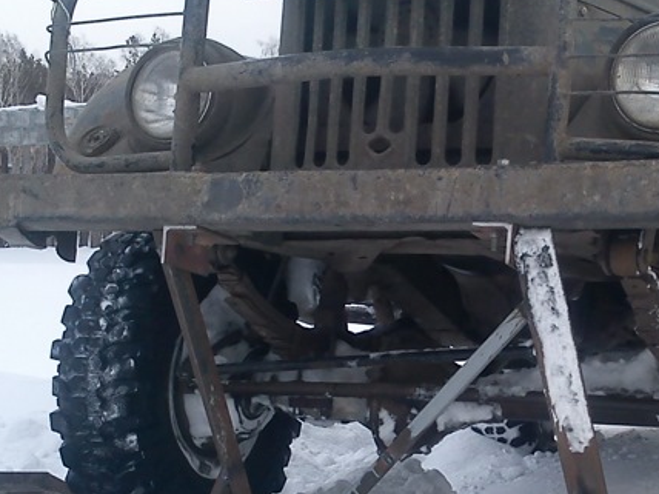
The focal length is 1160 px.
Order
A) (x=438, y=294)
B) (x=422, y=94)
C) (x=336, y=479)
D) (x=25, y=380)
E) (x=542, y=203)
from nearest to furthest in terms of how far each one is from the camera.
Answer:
(x=542, y=203) < (x=422, y=94) < (x=438, y=294) < (x=336, y=479) < (x=25, y=380)

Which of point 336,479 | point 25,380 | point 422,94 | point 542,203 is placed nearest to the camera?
point 542,203

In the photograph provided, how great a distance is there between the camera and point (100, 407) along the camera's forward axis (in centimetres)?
355

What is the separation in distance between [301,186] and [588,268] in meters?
0.84

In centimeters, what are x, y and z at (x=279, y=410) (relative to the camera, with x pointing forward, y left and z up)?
(389, 17, -55)

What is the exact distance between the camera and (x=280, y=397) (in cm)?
369

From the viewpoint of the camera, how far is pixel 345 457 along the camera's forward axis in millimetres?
5626

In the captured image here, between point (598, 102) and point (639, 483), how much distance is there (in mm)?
2553

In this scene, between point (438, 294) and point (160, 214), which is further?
point (438, 294)

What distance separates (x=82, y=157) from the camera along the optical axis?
10.5 feet

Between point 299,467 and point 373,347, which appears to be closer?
point 373,347

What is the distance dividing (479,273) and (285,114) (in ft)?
3.13

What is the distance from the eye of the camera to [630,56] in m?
2.53

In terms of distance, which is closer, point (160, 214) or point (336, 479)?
point (160, 214)

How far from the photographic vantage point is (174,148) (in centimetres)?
290

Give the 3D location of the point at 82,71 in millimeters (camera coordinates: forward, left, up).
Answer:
(25354, 5075, 3616)

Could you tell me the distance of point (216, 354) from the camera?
397 cm

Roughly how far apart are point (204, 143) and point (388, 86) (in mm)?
572

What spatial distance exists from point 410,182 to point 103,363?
4.78 feet

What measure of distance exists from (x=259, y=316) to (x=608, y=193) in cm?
150

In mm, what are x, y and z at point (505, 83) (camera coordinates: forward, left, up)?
(2716, -413, 383)

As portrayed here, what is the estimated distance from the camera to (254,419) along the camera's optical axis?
4.01 metres

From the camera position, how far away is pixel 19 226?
3232mm
